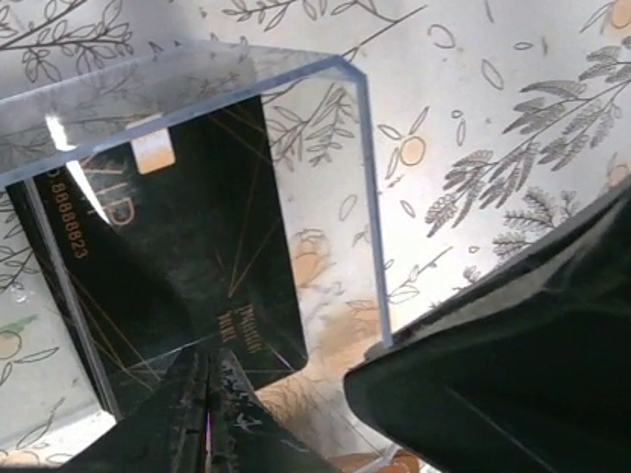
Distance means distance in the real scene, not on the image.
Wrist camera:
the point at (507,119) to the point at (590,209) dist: 0.118m
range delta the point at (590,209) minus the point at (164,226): -0.032m
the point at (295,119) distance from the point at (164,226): 0.057m
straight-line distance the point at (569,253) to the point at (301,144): 0.107m
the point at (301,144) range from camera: 0.188m
